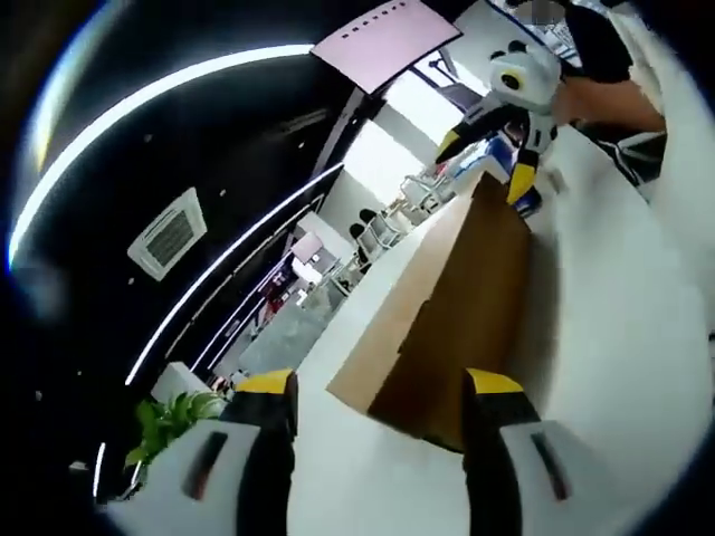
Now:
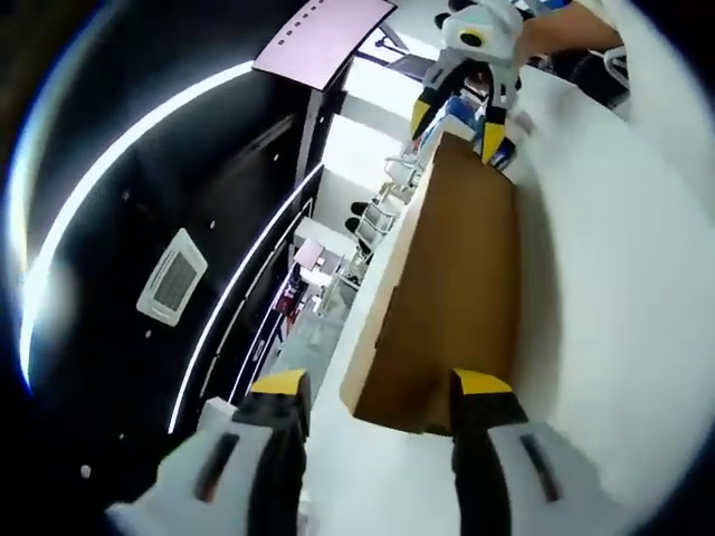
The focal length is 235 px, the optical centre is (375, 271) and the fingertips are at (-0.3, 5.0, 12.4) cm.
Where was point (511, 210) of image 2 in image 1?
[525, 255]
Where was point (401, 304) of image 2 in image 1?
[427, 317]
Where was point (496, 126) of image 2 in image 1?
[525, 169]
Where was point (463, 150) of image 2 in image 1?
[497, 194]
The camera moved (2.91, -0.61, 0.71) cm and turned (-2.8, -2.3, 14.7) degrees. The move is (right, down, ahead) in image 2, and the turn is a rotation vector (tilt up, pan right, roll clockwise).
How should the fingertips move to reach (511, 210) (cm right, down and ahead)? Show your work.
Same point in image 1: (525, 255)
Lens distortion: too large to triangulate
Estimated depth ~ 22.5 cm
Right of the camera ~ 15.2 cm
Down from the camera ~ -6.8 cm
From the fingertips = (right, down, depth) - fingertips = (15.2, -6.8, 22.5) - (-0.3, 5.0, 12.4) = (15.5, -11.8, 10.1) cm
Between the fingers? no
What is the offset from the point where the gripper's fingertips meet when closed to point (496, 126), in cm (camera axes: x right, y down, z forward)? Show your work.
Same point in image 1: (525, 169)
Lens distortion: too large to triangulate
Estimated depth ~ 18.7 cm
Right of the camera ~ 12.7 cm
Down from the camera ~ -15.1 cm
From the fingertips = (right, down, depth) - fingertips = (12.7, -15.1, 18.7) - (-0.3, 5.0, 12.4) = (13.0, -20.1, 6.3) cm
Between the fingers? no
